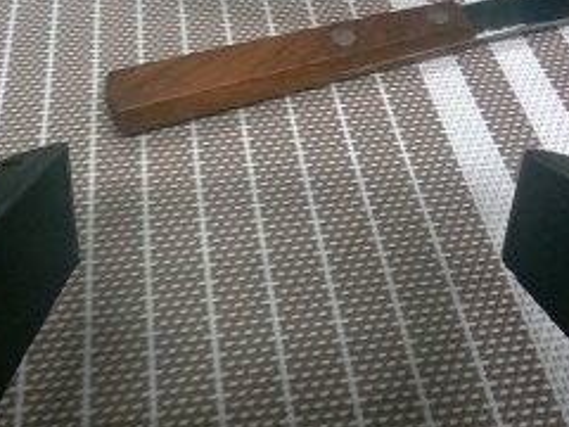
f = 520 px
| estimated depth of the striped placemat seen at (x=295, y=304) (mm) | 108 |
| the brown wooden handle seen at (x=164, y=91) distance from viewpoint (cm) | 13 |
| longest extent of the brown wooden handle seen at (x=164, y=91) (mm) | 100 |
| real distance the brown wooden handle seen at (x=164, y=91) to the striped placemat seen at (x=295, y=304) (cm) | 6 |
